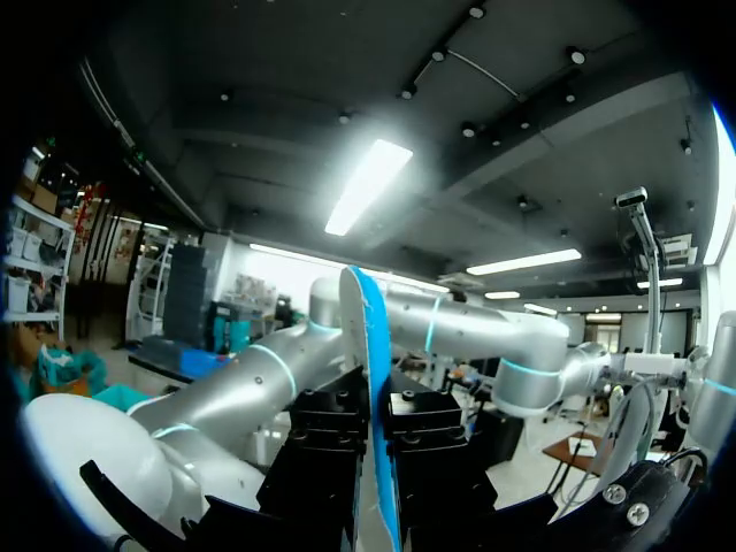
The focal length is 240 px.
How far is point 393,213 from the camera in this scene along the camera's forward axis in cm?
374.1

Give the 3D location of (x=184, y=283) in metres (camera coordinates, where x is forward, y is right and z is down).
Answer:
(1.365, -1.378, 0.005)

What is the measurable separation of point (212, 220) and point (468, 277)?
19.054 ft

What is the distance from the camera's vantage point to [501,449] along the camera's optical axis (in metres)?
1.558

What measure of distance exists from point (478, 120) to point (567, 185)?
1.403 meters

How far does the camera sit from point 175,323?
1297 millimetres

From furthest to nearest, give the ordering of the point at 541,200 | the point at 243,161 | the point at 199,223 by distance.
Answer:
the point at 199,223, the point at 243,161, the point at 541,200

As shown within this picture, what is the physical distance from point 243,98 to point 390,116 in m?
1.599

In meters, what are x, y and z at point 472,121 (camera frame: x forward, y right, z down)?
(1.755, 0.898, -1.493)

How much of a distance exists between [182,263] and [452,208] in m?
3.274

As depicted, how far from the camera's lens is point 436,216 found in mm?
3609

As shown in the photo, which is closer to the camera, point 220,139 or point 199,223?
point 220,139

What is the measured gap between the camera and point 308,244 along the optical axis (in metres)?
5.035

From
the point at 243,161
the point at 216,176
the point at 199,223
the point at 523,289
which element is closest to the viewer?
the point at 243,161

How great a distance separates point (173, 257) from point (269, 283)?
3.692 m

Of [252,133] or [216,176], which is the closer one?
[252,133]

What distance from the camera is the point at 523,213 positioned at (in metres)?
2.939

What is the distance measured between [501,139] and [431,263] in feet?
12.824

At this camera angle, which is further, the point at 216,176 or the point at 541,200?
the point at 216,176

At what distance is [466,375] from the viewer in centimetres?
213.1

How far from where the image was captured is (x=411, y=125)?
201.8 cm

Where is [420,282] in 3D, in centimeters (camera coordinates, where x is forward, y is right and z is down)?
(546.7, 103.1, -0.9)

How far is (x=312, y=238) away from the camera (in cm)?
505.2
